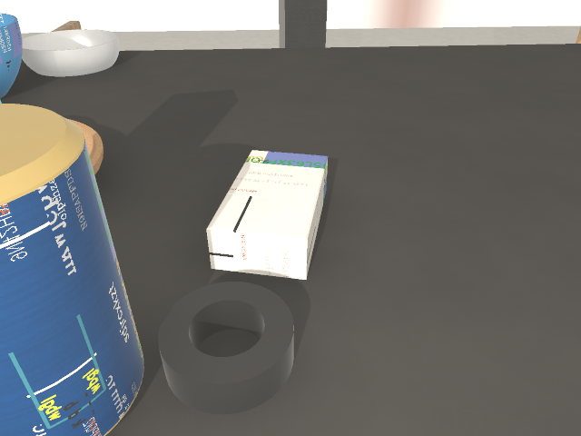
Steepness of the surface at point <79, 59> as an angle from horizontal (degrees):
81
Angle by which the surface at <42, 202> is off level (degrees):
90
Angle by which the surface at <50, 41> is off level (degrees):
83
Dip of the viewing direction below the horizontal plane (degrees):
34
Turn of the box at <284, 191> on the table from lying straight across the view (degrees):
80
